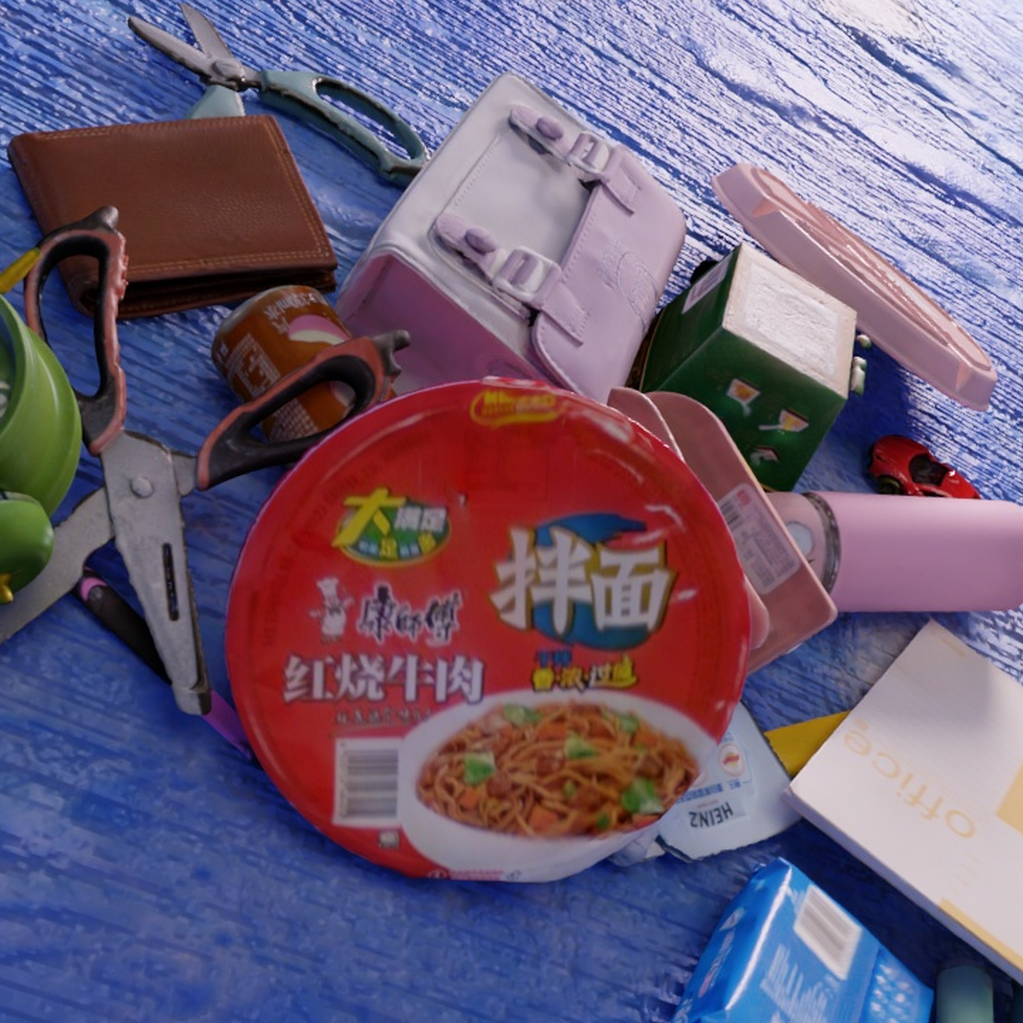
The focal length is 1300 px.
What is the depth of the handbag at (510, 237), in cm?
68.2
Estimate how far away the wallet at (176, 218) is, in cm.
60.7
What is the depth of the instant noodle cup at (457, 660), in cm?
51.0
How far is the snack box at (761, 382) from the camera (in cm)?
71.2
